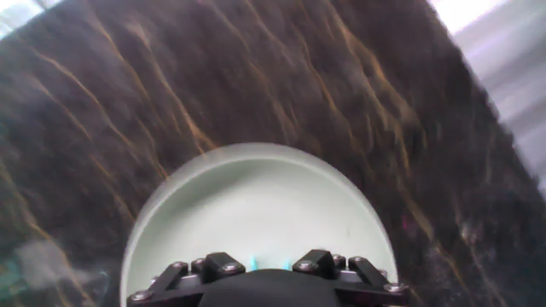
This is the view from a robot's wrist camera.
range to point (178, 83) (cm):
30.0
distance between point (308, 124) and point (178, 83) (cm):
10.6
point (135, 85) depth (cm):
29.9
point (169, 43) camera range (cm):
30.1
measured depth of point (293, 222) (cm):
29.3
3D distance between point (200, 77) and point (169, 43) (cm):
3.6
